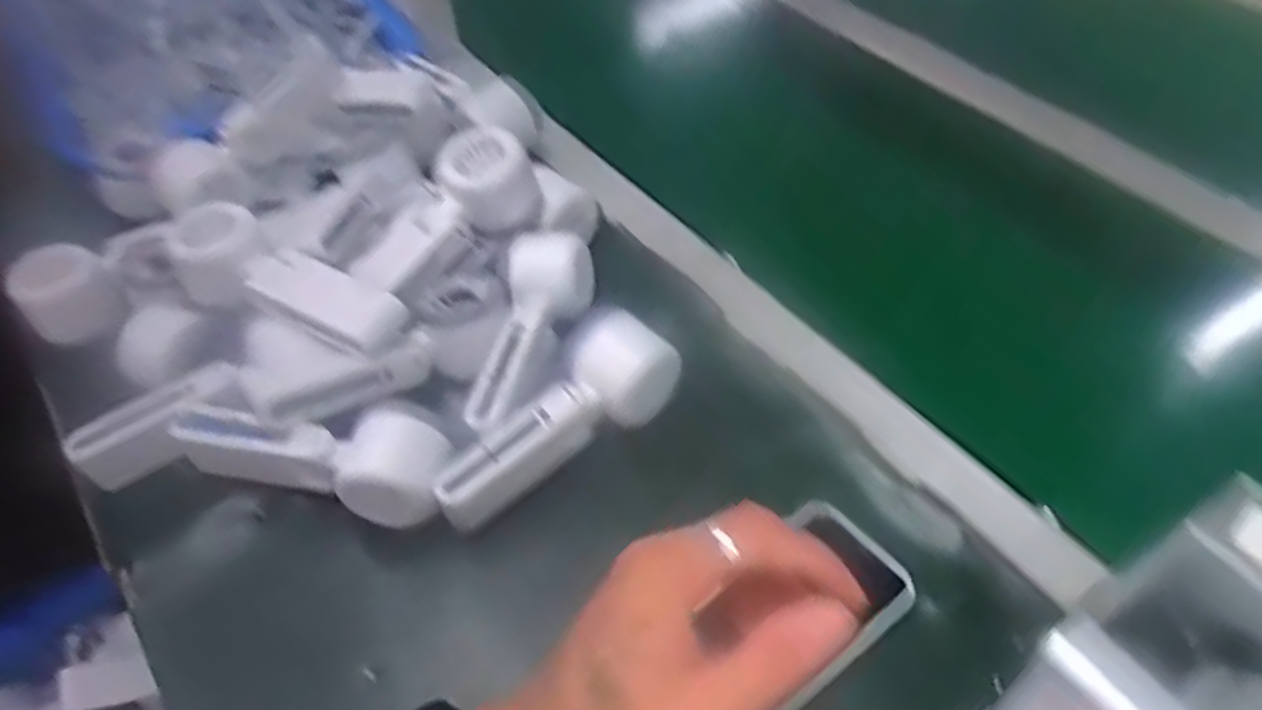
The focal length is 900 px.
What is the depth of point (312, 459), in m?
0.504
